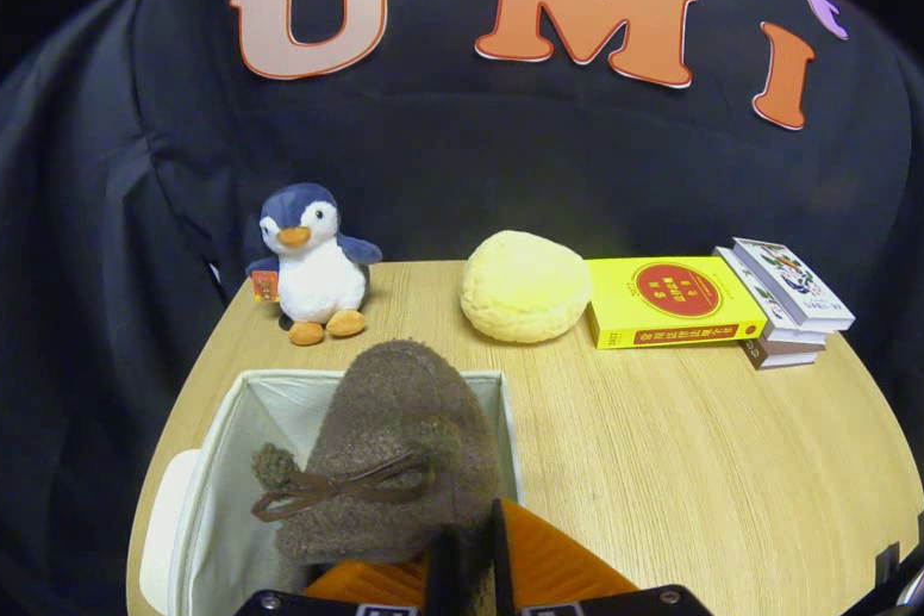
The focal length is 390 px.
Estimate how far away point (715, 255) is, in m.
0.615
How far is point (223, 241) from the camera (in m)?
0.696
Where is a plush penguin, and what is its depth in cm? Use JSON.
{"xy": [310, 265], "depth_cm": 44.0}
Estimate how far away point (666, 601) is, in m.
0.060
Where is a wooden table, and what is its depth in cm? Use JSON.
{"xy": [710, 473], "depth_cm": 34.7}
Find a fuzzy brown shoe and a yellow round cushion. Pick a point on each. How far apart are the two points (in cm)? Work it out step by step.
Fuzzy brown shoe: pixel (400, 443), depth ≈ 12.9 cm
Yellow round cushion: pixel (524, 285), depth ≈ 42.6 cm
Gap across the image ≈ 14.2 cm
Depth gap = 42.6 − 12.9 = 29.7 cm
Distance = √(gap across the image² + depth gap²) = √(14.2² + 29.7²) = 32.9 cm
